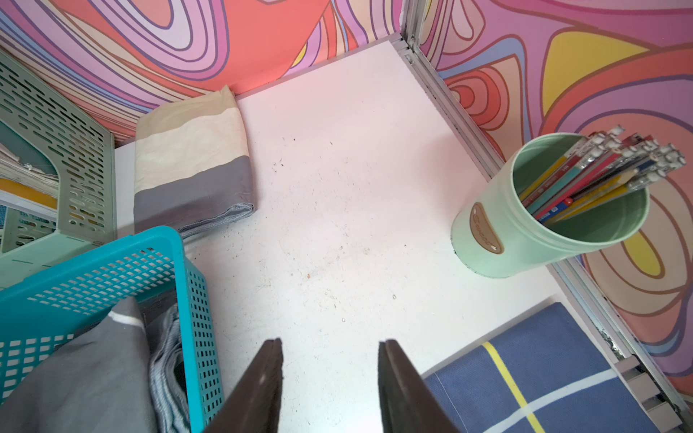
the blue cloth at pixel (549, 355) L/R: Right
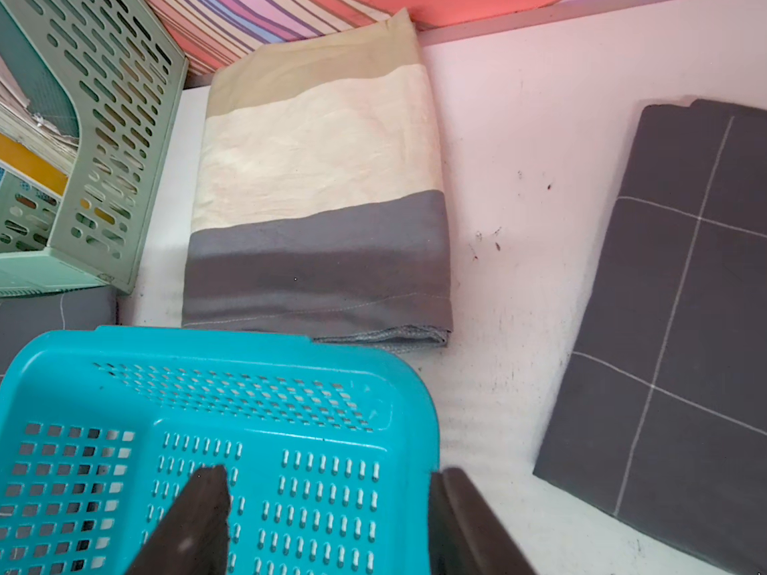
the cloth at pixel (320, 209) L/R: Left
